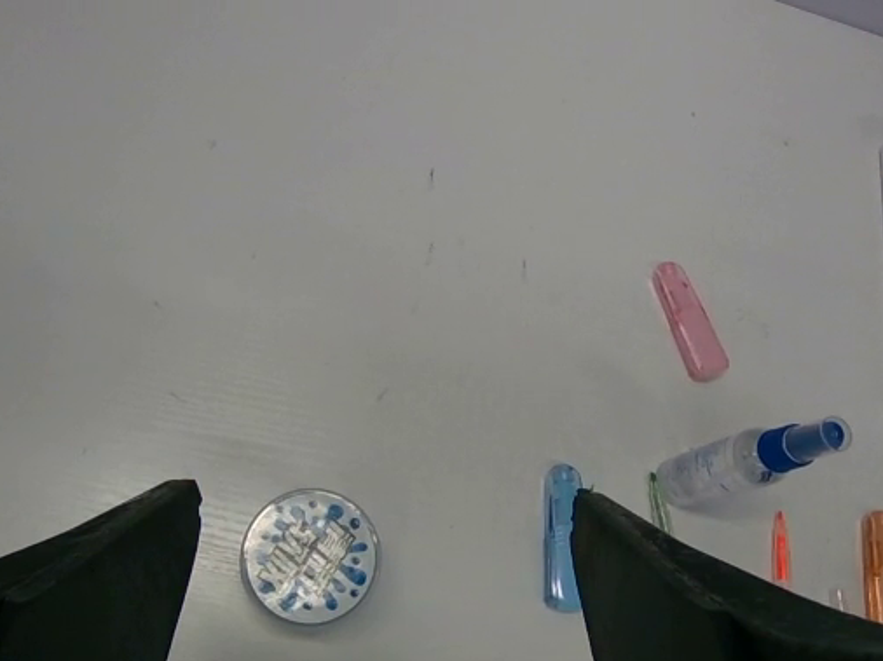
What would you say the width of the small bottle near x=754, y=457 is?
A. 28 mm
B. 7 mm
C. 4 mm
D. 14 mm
A
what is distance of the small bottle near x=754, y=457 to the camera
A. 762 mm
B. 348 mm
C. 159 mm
B
